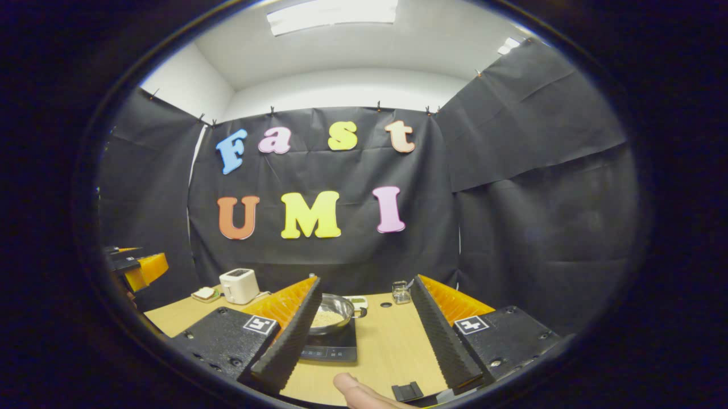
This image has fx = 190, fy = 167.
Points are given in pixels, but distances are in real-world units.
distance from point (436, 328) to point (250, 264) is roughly 1.183 m
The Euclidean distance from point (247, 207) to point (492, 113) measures 1.543 m.
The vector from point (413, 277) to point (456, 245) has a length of 0.346 m.
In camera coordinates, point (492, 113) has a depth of 0.646 m.
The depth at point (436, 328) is 0.078 m.
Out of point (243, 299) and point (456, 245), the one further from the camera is point (456, 245).
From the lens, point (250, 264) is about 0.928 m away.
